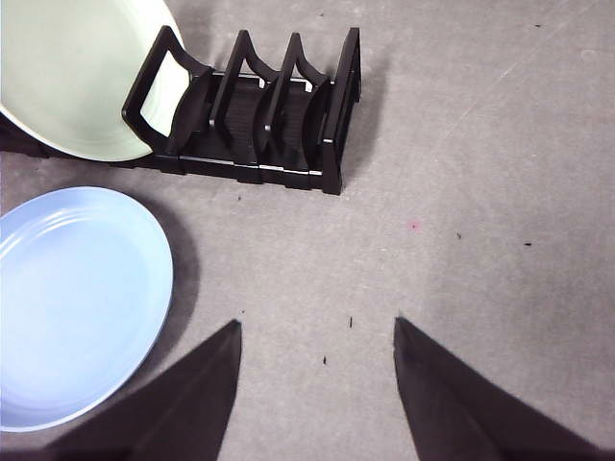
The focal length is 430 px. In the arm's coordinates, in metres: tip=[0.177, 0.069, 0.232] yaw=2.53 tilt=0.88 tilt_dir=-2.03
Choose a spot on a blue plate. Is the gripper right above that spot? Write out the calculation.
Blue plate: pixel (86, 264)
Going straight down, the gripper lands at: (368, 411)
Gap right in the picture ≈ -0.232 m
Gap up in the picture ≈ 0.116 m
Picture right, in the arm's axes = (cos(yaw), sin(yaw)) = (cos(2.53), sin(2.53)) = (-0.819, 0.574)
Picture up, in the arm's axes = (-sin(yaw), cos(yaw)) = (-0.574, -0.819)
Move = gap right × picture right + gap up × picture up = -0.232 × (-0.819, 0.574) + 0.116 × (-0.574, -0.819) = (0.123, -0.228) m
New position = tip + move = (0.177, 0.069) + (0.123, -0.228) = (0.300, -0.159) m
Length of the move = √(0.123² + (-0.228)²) = 0.259 m
Lined up (within 0.02 m)? 0.259 ≥ 0.02, so no
